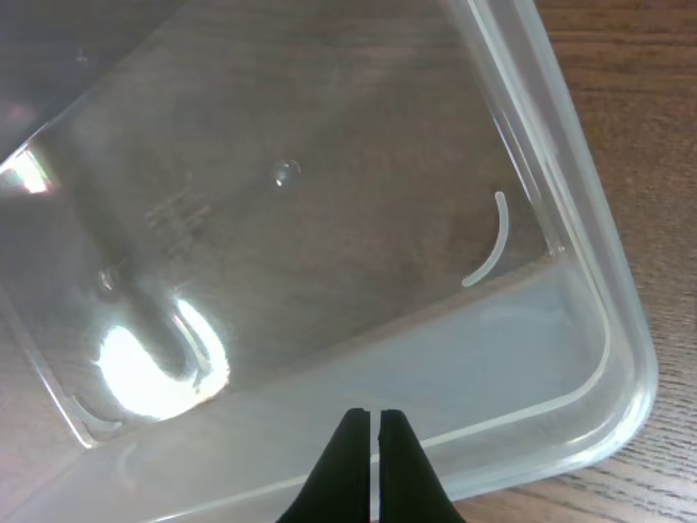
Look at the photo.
* **range to point 536,440:** 18.9 cm
* **Euclidean distance point 536,440 to point 636,227:** 9.4 cm
* **viewer distance to point 93,334:** 26.9 cm
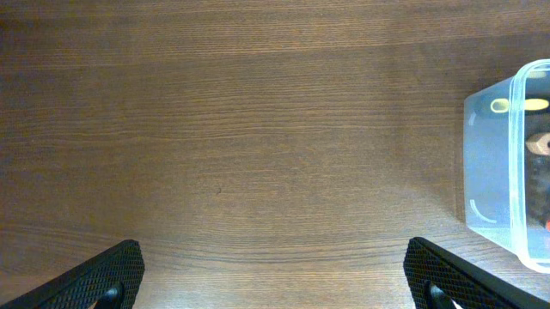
* **range to point 321,196:** 34.9 cm
* **Euclidean distance point 381,19 to point 37,242:** 53.7 cm
* **viewer distance to point 180,117:** 36.1 cm
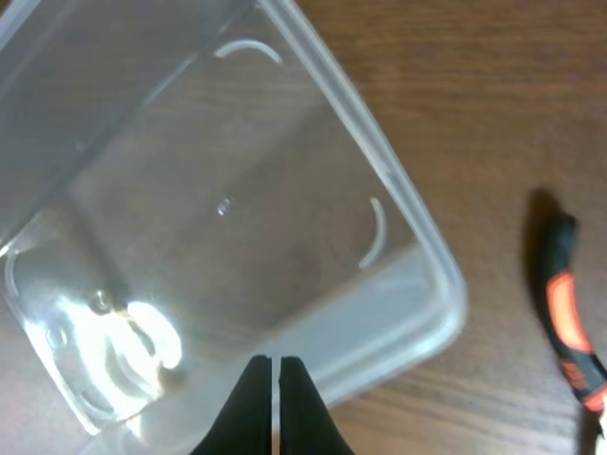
* **range to point 153,316:** 27.4 cm
* **Euclidean distance point 348,305 to point 165,140:** 15.0 cm
* **viewer distance to point 569,355:** 19.6 cm
